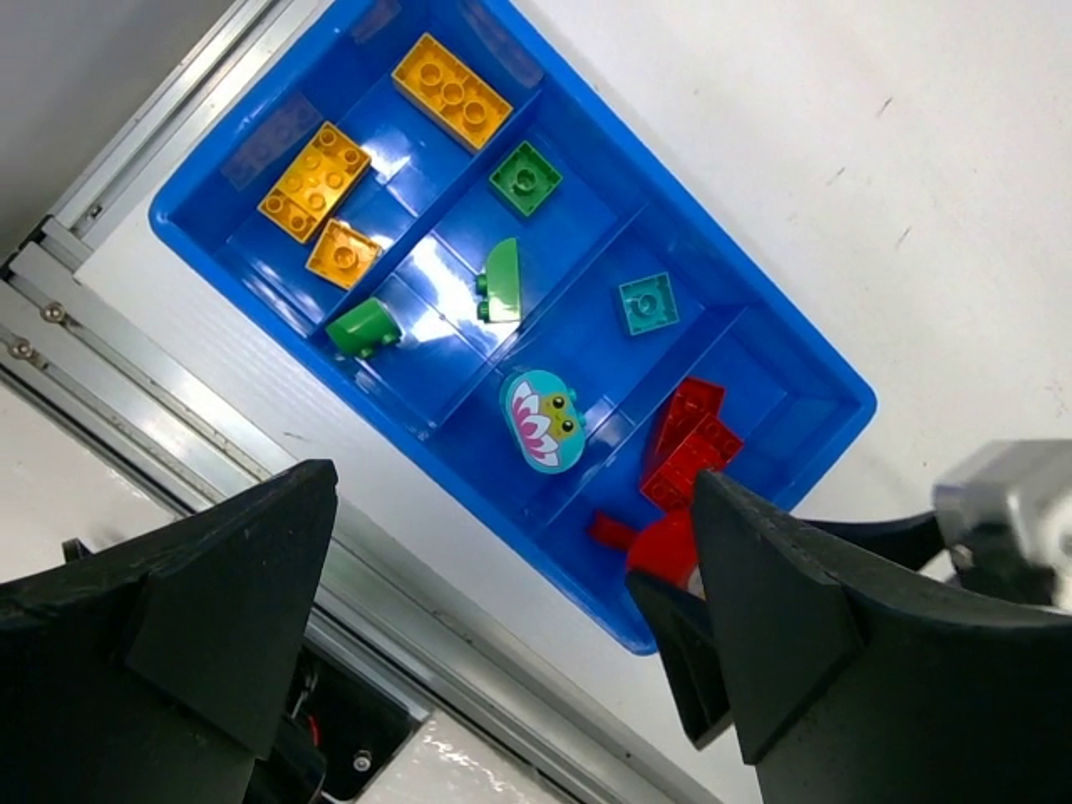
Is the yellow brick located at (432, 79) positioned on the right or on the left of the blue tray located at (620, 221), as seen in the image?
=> Left.
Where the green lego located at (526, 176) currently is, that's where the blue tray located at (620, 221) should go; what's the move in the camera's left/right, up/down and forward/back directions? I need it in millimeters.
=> Left by 57 millimeters, up by 26 millimeters, back by 5 millimeters.
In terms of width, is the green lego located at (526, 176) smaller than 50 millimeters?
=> Yes.
